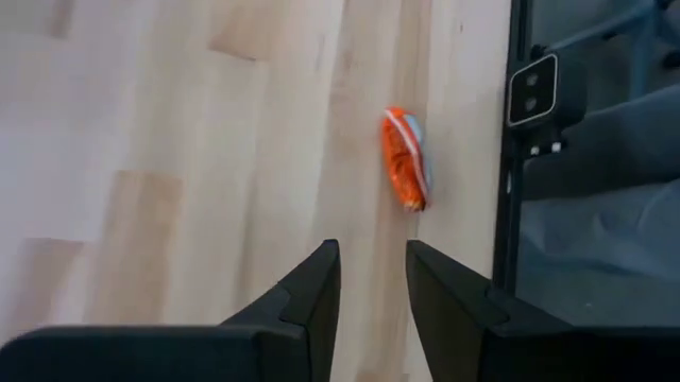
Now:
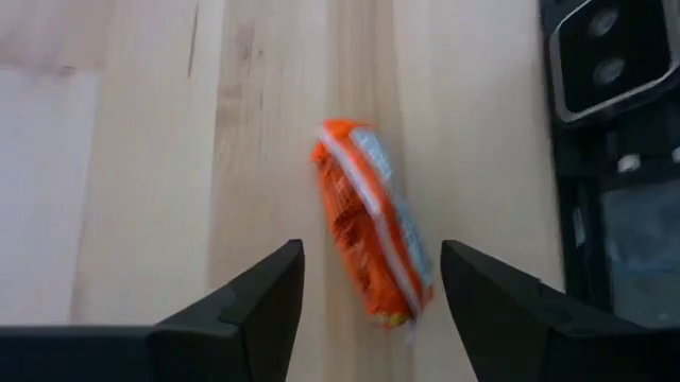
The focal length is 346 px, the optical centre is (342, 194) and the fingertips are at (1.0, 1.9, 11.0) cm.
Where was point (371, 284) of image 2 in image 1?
[406, 188]
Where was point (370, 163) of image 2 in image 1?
[412, 132]
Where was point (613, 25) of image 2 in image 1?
[536, 82]
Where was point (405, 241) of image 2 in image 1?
[425, 170]
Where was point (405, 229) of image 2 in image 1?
[425, 164]
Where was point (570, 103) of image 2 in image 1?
[511, 117]
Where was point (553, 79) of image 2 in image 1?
[507, 102]
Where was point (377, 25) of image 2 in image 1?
[420, 59]
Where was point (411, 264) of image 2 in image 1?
[426, 181]
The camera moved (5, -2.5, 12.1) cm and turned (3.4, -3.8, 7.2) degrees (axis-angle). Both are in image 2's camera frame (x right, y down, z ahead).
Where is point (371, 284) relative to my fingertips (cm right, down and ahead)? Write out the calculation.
Same point in image 1: (406, 188)
Lens distortion: small
With the camera's turn undone = (406, 188) rotated by (-3.4, 3.8, -7.2) degrees = (430, 199)
Shift in y = 199 - 284 = -85 px
Pixels from centre = 199 - 194 = 5 px
Depth = (focal length * move down - pixels from centre * move ahead) / shift = (346 * (-2.5) - 5 * 12.1) / (-85) = (-865 - 60.5) / (-85) = -925.5 / (-85) = 10.9 cm
Right of the camera = (x - centre x) * depth / focal length = (371 - 342) * 10.9 / 346 = 0.9 cm
Down from the camera = (y - centre y) * depth / focal length = (284 - 194) * 10.9 / 346 = 2.8 cm
From the fingertips = (right, down, depth) - fingertips = (0.9, 2.8, 10.9) - (1.0, 1.9, 11.0) = (-0.1, 0.9, -0.1) cm
Would closing now pinch that exact spot? yes
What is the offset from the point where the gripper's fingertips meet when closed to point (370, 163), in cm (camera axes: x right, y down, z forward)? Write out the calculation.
Same point in image 1: (412, 132)
Lens distortion: small
With the camera's turn undone = (412, 132) rotated by (-3.4, 3.8, -7.2) degrees = (428, 142)
Shift in x = 428 - 370 = 58 px
Pixels from centre = 428 - 342 = 86 px
Depth = (focal length * move right - pixels from centre * move ahead) / shift = (346 * 5 - 86 * 12.1) / 58 = (1730 - 1040.6) / 58 = 689.4 / 58 = 11.9 cm
Right of the camera = (x - centre x) * depth / focal length = (370 - 342) * 11.9 / 346 = 1.0 cm
Down from the camera = (y - centre y) * depth / focal length = (163 - 194) * 11.9 / 346 = -1.1 cm
From the fingertips = (right, down, depth) - fingertips = (1.0, -1.1, 11.9) - (1.0, 1.9, 11.0) = (0.0, -3.0, 0.9) cm
Would closing now pinch that exact spot? no
